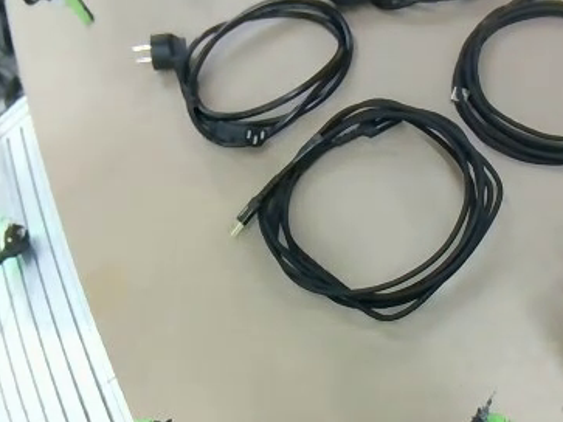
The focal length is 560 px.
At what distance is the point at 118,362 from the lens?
43.9cm

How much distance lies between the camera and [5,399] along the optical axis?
63.8 cm

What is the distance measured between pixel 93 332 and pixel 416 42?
47.4 cm

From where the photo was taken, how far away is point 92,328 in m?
0.63

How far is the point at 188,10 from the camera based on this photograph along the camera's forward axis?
1.910 ft

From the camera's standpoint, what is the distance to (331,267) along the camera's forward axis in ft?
1.34

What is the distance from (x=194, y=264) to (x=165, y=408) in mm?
117

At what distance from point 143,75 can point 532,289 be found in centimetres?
42.5

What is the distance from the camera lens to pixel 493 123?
1.309 feet

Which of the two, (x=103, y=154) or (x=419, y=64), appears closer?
(x=419, y=64)

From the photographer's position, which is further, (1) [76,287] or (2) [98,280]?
(1) [76,287]

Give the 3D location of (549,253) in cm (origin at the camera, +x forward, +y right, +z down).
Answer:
(35.7, 18.5, 2.7)

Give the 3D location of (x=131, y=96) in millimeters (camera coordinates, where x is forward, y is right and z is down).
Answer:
(556, -154, -118)

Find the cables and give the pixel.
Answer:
(481, 200)

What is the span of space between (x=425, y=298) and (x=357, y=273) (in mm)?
58

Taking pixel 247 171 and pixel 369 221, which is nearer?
pixel 369 221

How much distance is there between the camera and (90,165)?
0.54 m

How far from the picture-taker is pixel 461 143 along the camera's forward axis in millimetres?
387
